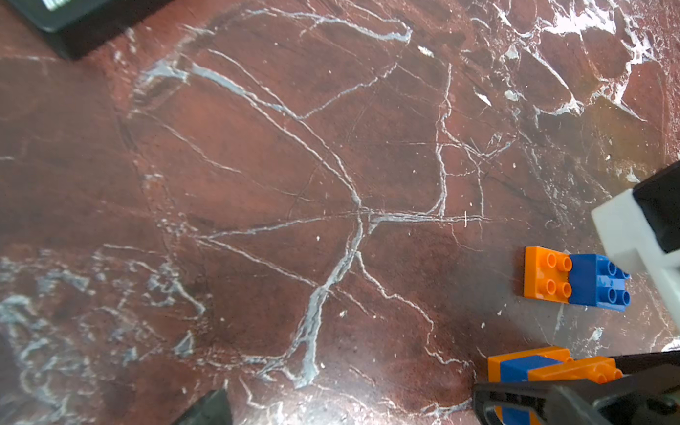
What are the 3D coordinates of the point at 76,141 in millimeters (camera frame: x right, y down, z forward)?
(-94, -24, 135)

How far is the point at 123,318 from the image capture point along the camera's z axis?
0.435 ft

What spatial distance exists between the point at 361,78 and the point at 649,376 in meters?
0.184

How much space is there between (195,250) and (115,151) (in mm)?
45

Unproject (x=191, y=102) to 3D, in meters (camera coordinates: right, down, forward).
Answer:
(-0.061, -0.043, 0.150)

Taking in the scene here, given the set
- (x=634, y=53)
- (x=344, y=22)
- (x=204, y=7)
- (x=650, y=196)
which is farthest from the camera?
(x=634, y=53)

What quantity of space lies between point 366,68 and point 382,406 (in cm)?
16.6

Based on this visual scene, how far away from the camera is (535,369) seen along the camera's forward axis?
160mm

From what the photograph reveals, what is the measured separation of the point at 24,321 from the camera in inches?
4.89

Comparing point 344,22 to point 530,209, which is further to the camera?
point 530,209

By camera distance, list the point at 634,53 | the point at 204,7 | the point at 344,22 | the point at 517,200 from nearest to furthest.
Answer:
the point at 204,7, the point at 344,22, the point at 517,200, the point at 634,53

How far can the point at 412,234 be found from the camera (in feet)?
0.584

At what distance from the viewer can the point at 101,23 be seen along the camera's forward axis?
13.3cm

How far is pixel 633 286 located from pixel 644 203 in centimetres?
19.3

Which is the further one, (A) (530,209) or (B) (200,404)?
(A) (530,209)

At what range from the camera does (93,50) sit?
14.0 cm

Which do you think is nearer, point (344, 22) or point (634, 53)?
point (344, 22)

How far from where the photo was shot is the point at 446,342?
177 millimetres

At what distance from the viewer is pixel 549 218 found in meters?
0.218

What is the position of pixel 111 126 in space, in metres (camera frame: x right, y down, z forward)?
(-0.085, -0.030, 0.139)

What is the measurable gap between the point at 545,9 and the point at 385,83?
0.173 metres

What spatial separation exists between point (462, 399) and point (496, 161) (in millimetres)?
139

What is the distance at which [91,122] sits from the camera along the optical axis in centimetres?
13.7
